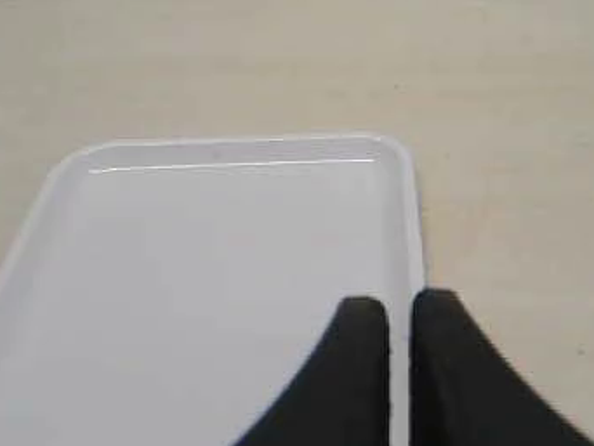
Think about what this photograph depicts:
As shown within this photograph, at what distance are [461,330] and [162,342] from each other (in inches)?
10.93

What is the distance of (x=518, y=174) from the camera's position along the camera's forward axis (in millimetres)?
431

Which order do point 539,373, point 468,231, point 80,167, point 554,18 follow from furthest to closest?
point 554,18
point 80,167
point 468,231
point 539,373

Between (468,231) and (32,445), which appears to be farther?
(468,231)

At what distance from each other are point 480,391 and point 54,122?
467mm

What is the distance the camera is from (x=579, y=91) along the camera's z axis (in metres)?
0.492

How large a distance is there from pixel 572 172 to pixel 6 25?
42.5 cm

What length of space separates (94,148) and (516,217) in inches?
8.94

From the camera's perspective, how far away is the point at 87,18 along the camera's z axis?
63.5 centimetres

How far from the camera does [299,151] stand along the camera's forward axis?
1.509 ft

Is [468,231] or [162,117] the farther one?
[162,117]

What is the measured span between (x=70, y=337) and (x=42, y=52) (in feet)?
0.934

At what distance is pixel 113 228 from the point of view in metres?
0.430

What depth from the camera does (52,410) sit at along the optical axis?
13.58 inches

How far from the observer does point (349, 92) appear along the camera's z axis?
51.3 cm

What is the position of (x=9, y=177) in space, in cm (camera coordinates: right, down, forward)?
(-15.4, -2.5, 47.6)

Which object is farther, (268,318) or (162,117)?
(162,117)

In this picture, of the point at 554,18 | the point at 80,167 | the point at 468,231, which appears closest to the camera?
the point at 468,231

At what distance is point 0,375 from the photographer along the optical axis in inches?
14.25

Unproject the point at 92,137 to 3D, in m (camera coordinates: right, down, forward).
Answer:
(-0.116, -0.049, 0.500)

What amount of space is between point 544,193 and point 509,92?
10.1cm

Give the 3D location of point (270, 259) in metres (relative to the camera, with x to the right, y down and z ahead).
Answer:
(-0.012, 0.017, 0.400)

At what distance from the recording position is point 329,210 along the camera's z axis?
1.395 ft
